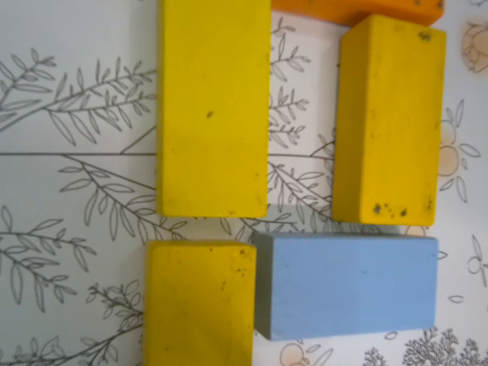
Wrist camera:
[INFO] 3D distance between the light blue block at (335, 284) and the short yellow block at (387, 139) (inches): 2
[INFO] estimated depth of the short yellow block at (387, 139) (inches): 4
